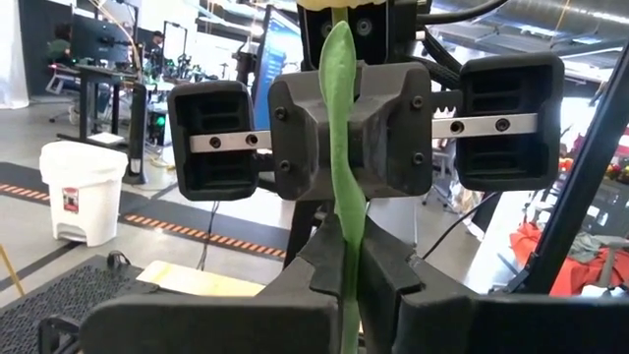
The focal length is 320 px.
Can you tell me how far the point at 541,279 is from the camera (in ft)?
1.698

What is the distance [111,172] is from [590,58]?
4.960 meters

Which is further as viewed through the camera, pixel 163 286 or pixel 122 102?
pixel 122 102

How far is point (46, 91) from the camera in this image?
450.8cm

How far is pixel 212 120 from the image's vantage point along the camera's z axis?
0.178 m

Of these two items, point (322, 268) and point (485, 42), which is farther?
point (485, 42)

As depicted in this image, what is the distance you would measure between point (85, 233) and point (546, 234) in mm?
2440

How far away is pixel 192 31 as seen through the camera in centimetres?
466.1

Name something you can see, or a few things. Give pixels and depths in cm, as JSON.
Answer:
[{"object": "white plastic bin", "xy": [81, 192], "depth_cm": 193.5}]

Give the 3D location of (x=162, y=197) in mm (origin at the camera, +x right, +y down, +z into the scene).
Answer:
(-1460, 162, 3000)

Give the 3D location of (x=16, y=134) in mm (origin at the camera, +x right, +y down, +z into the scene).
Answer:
(-3545, -539, 3716)

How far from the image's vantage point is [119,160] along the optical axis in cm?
200.6

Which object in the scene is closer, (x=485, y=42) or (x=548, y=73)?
(x=548, y=73)

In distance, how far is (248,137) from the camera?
0.168m

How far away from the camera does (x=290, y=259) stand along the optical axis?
1132 mm

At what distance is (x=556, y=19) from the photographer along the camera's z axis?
333.3 cm

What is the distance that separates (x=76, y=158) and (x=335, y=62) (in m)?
2.292

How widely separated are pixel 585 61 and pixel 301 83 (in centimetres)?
503.9
